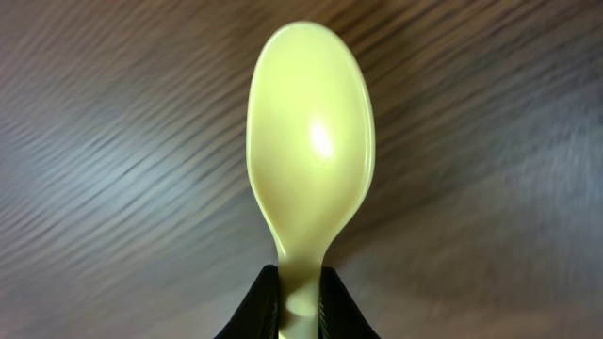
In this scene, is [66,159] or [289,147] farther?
[66,159]

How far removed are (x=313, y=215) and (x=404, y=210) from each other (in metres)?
0.030

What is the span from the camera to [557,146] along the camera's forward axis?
0.272ft

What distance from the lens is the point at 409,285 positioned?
10.3 cm

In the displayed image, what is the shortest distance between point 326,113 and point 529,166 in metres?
0.060

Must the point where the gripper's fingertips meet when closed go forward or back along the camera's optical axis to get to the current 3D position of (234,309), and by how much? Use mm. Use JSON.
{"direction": "forward", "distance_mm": 22}

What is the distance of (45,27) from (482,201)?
0.465ft

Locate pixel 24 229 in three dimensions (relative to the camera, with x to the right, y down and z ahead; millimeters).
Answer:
(-107, 24, 118)

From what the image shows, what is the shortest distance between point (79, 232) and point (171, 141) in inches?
2.22

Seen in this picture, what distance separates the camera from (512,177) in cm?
8.7

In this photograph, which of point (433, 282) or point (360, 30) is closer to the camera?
point (360, 30)

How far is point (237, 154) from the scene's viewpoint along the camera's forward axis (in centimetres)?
9.6

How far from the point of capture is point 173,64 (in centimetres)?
9.0

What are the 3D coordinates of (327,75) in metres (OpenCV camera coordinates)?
(0.007, -0.024, 0.079)

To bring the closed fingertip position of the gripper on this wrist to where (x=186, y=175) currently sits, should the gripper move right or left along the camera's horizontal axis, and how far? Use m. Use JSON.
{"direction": "left", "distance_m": 0.037}

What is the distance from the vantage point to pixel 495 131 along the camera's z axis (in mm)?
84

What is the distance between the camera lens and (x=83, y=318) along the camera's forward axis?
0.130 meters

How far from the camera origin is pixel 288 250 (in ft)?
0.290

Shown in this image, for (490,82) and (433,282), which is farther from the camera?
(433,282)

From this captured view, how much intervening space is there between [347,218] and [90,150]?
3.48 inches

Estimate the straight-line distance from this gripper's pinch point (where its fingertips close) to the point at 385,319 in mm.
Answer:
39

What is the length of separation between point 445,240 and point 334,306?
4.9 cm

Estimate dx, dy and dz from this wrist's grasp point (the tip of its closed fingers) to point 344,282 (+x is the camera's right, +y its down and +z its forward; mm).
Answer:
(16, 5, 11)

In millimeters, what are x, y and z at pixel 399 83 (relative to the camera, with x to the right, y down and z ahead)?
(27, -23, 83)

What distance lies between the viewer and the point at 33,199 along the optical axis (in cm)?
11.3
